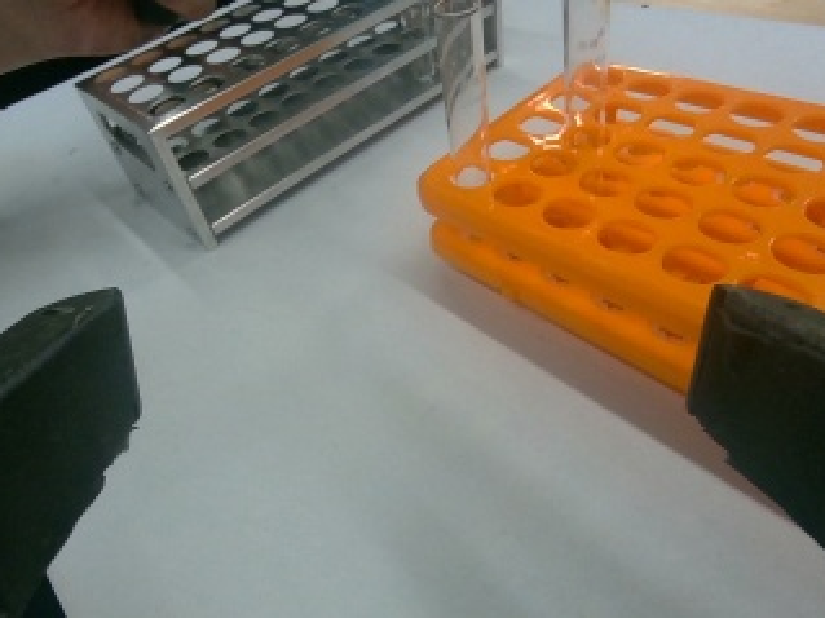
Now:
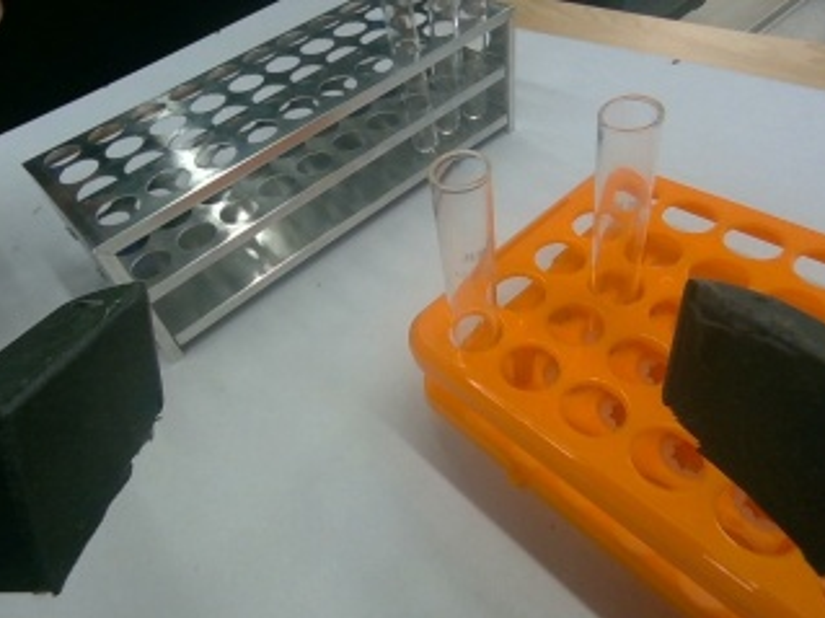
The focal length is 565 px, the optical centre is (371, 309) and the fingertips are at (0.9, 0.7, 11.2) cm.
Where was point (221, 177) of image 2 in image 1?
[252, 78]
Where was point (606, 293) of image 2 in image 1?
[579, 141]
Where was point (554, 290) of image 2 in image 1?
[537, 145]
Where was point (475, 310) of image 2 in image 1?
[473, 162]
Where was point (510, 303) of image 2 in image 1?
[501, 157]
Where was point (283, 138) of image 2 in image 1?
[303, 49]
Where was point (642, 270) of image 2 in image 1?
[608, 124]
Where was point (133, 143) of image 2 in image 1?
[172, 61]
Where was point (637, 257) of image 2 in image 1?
[602, 116]
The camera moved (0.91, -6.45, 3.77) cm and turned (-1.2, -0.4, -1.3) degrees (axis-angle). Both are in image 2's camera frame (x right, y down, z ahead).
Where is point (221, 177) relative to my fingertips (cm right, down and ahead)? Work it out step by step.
In image 1: (252, 78)
Lens distortion: small
With the camera's turn undone = (252, 78) rotated by (1.2, 0.4, 1.3) degrees = (261, 62)
Disparity in y = 62 − 177 = -115 px
Pixels from centre = 62 − 309 = -247 px
Depth = (focal length × move down − pixels from centre × move ahead) ÷ disparity = (565 × (-6.45) − (-247) × 3.77) ÷ (-115) = (-3644.25 − (-931.19)) ÷ (-115) = -2713.06 ÷ (-115) = 23.6 cm
Right of the camera = (x − centre x) × depth ÷ focal length = (221 − 371) × 23.6 ÷ 565 = -6.3 cm
Down from the camera = (y − centre y) × depth ÷ focal length = (177 − 309) × 23.6 ÷ 565 = -5.5 cm
Offset = (right, down, depth) − fingertips = (-6.3, -5.5, 23.6) − (0.9, 0.7, 11.2) = (-7.2, -6.2, 12.4) cm
Would closing now pinch that exact spot? no
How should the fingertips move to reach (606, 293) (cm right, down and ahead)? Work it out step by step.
In image 1: (579, 141)
Lens distortion: small
With the camera's turn undone = (579, 141) rotated by (1.2, 0.4, 1.3) degrees = (589, 132)
Disparity in y = 132 − 293 = -161 px
Pixels from centre = 132 − 309 = -177 px
Depth = (focal length × move down − pixels from centre × move ahead) ÷ disparity = (565 × (-6.45) − (-177) × 3.77) ÷ (-161) = (-3644.25 − (-667.29)) ÷ (-161) = -2976.96 ÷ (-161) = 18.5 cm
Right of the camera = (x − centre x) × depth ÷ focal length = (606 − 371) × 18.5 ÷ 565 = 7.7 cm
Down from the camera = (y − centre y) × depth ÷ focal length = (293 − 309) × 18.5 ÷ 565 = -0.5 cm
Offset = (right, down, depth) − fingertips = (7.7, -0.5, 18.5) − (0.9, 0.7, 11.2) = (6.8, -1.2, 7.3) cm
Would closing now pinch that exact spot? no
